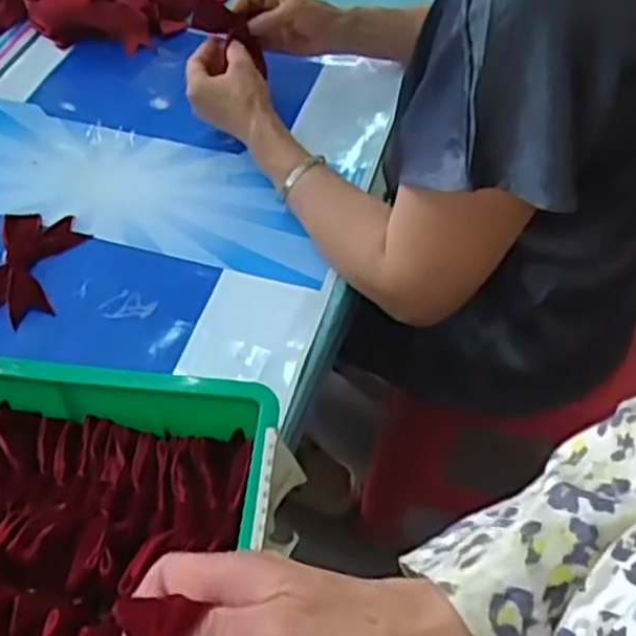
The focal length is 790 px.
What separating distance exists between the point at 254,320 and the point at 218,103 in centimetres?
23.7

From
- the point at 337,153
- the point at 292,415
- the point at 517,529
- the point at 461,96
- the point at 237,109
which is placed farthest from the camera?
the point at 337,153

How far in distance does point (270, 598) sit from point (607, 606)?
0.112 meters

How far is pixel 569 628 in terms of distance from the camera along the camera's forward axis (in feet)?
0.936

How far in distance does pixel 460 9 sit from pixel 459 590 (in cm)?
39.4

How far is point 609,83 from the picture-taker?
0.576 meters

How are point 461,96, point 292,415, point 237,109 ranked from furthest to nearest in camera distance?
1. point 237,109
2. point 292,415
3. point 461,96

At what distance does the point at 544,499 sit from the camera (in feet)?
1.043

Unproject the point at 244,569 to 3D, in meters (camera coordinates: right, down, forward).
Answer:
(-0.028, 0.095, 0.305)

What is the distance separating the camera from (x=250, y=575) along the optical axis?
30.1cm

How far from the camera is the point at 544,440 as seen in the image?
107.3 cm

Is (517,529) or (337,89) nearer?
(517,529)

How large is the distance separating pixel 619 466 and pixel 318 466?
110.1cm

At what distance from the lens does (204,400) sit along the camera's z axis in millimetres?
596

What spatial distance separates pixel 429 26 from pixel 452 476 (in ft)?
2.435

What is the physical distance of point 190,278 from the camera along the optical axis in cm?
77.1

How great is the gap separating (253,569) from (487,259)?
1.444ft

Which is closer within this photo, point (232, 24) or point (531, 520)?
point (531, 520)

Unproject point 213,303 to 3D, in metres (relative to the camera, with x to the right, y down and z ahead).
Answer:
(-0.100, -0.014, 0.745)

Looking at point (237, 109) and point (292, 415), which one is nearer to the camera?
point (292, 415)

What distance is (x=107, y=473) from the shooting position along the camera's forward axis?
1.952ft

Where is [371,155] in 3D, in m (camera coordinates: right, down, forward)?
(0.058, -0.180, 0.873)

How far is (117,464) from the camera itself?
1.958 feet
